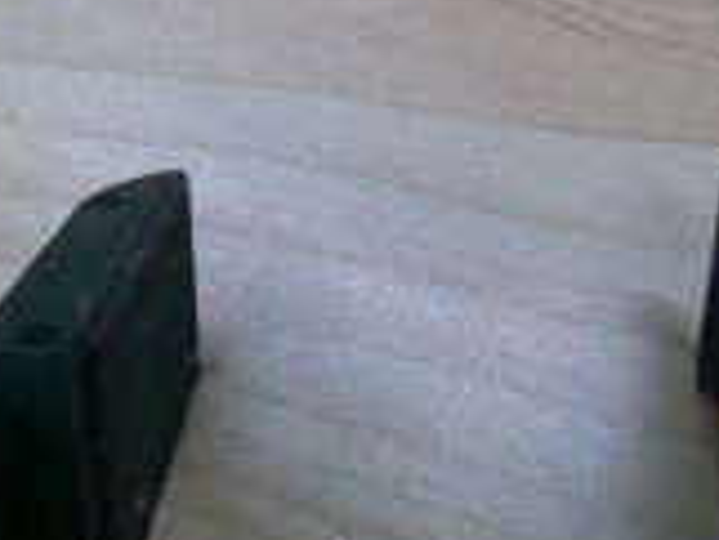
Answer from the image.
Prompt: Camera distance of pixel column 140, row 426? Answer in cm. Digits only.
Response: 7.8

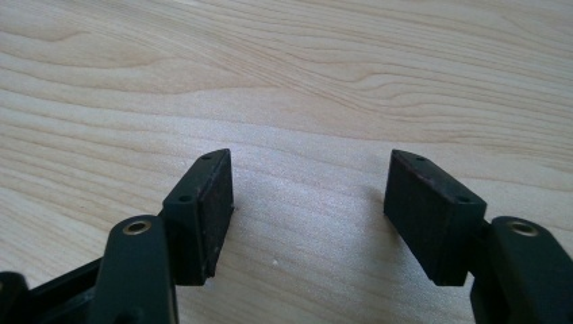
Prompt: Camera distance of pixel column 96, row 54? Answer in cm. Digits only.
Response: 14.7

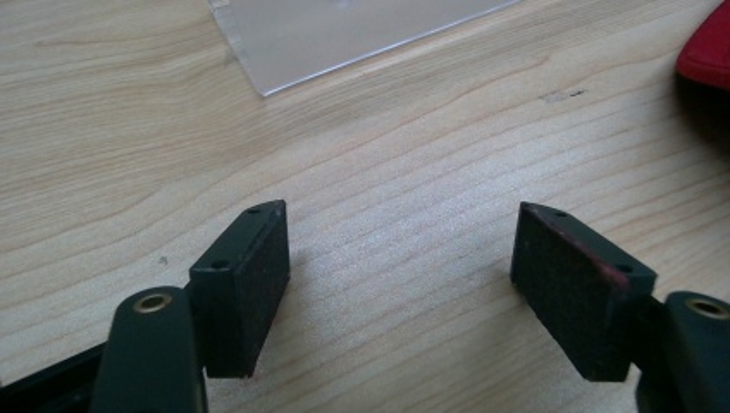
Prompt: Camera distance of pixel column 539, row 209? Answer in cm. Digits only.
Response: 12.1

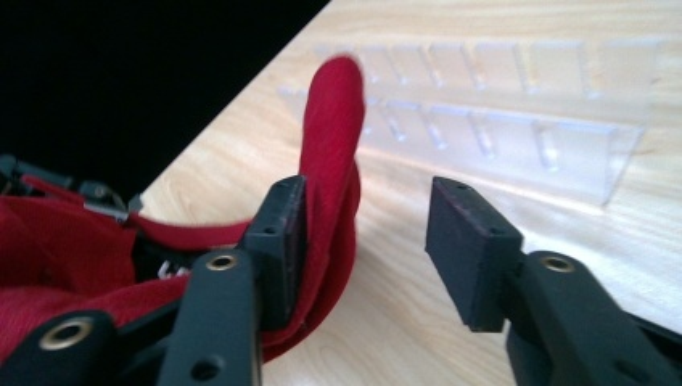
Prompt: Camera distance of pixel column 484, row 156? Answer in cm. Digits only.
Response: 23.9

